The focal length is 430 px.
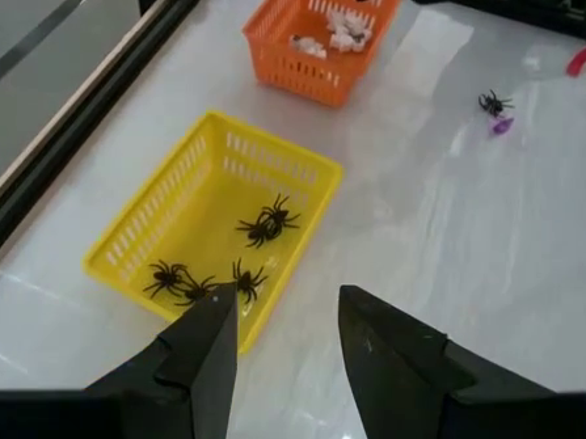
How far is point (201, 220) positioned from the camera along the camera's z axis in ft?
1.059

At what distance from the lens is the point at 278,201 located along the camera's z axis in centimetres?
33.9

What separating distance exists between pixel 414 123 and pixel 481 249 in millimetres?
135

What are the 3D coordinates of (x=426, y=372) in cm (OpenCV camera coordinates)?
(2.0, 2.3, 6.5)

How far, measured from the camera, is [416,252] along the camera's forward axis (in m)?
0.341

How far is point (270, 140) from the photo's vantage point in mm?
308

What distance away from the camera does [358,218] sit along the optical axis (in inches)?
13.79

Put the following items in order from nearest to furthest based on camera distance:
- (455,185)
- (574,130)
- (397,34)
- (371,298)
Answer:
(371,298) < (455,185) < (574,130) < (397,34)

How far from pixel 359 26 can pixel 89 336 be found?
1.299ft

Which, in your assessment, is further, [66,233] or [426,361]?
[66,233]

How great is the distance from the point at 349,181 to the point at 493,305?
5.71 inches

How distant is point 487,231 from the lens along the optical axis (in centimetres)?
36.1

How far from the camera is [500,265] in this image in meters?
0.345

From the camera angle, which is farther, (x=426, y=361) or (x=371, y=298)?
(x=371, y=298)

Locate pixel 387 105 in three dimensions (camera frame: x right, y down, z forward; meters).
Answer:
(0.089, -0.110, 0.422)

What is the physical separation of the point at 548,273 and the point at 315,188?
0.195m

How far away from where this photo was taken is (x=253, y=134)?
0.311 m

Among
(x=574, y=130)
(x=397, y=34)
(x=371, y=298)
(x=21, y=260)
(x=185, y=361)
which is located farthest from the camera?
(x=397, y=34)

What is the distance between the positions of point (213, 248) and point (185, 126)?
129mm

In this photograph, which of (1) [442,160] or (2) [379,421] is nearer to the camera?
(2) [379,421]

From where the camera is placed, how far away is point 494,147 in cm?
41.1

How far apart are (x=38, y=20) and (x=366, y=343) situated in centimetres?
207.2

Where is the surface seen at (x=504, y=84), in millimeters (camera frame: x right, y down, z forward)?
(215, -138, 459)
